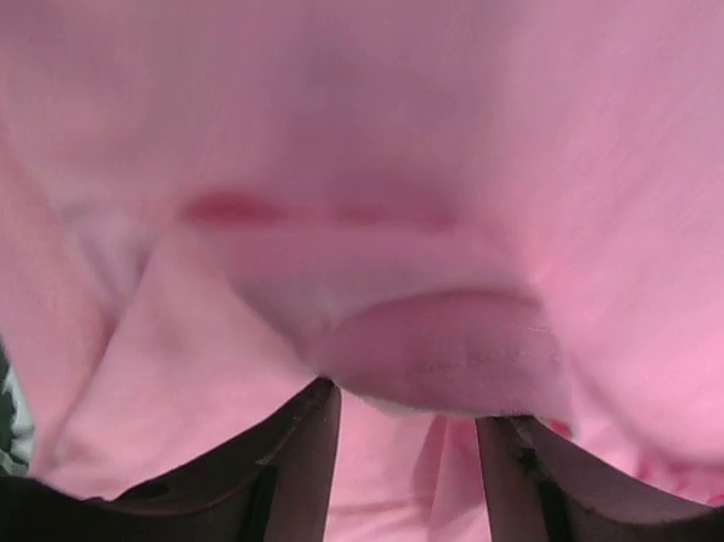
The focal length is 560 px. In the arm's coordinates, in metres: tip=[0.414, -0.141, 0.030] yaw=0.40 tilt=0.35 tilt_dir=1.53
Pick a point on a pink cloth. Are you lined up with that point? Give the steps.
Pink cloth: at (550, 195)
Going straight down, the gripper lands at: (407, 393)
Offset right in the picture ≈ 0.038 m
Offset up in the picture ≈ 0.049 m
Picture right, in the arm's axes = (cos(yaw), sin(yaw)) = (cos(0.40), sin(0.40)) = (0.921, 0.389)
Picture up, in the arm's axes = (-sin(yaw), cos(yaw)) = (-0.389, 0.921)
Move = offset right × picture right + offset up × picture up = 0.038 × (0.921, 0.389) + 0.049 × (-0.389, 0.921) = (0.016, 0.060) m
Target = tip + move = (0.414, -0.141) + (0.016, 0.060) = (0.430, -0.081) m
Distance to move = √(0.016² + 0.060²) = 0.062 m
Lined up (within 0.02 m)? 0.062 ≥ 0.02, so no
